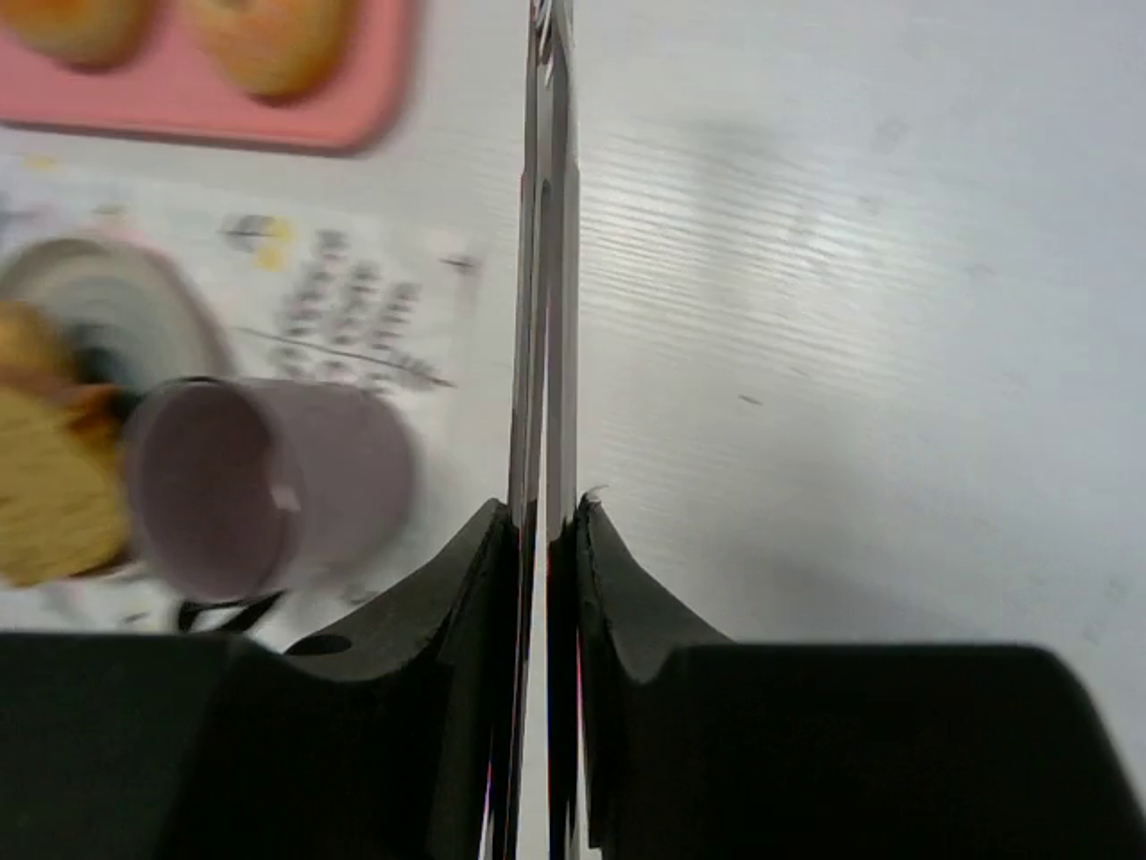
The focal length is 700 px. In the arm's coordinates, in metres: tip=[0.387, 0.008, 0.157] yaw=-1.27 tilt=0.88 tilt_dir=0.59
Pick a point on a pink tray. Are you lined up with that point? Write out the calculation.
Pink tray: at (169, 90)
Spot straight below the gripper: (673, 464)
Offset right in the picture ≈ -0.264 m
Offset up in the picture ≈ 0.183 m
Picture right, in the arm's axes = (cos(yaw), sin(yaw)) = (cos(-1.27), sin(-1.27)) = (0.296, -0.955)
Picture up, in the arm's axes = (-sin(yaw), cos(yaw)) = (0.955, 0.296)
Move = offset right * picture right + offset up * picture up = -0.264 * (0.296, -0.955) + 0.183 * (0.955, 0.296) = (0.097, 0.306) m
Goal = tip + move = (0.387, 0.008) + (0.097, 0.306) = (0.484, 0.314) m
Distance to move = sqrt(0.097^2 + 0.306^2) = 0.321 m
Lined up (within 0.02 m)? 0.321 >= 0.02, so no
